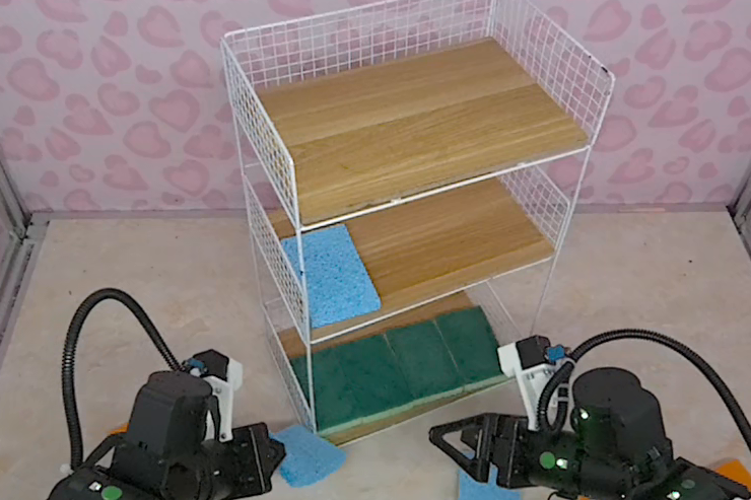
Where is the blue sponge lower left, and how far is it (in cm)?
(338, 282), 80.4 cm
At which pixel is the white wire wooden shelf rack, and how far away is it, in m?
(400, 158), 0.700 m
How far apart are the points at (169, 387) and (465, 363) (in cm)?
48.6
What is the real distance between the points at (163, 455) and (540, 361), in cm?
36.5
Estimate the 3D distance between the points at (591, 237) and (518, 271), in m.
0.43
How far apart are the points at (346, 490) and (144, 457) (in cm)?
37.1
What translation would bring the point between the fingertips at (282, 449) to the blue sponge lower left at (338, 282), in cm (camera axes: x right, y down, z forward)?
6.1, -18.1, -1.8
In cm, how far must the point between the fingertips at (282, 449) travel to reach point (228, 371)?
11.7
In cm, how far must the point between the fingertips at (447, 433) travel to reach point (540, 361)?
13.4
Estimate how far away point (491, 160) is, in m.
0.70
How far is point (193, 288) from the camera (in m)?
1.14
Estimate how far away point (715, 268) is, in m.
1.17
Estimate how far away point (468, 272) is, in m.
0.83
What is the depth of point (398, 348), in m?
1.03
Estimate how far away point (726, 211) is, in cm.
125.1
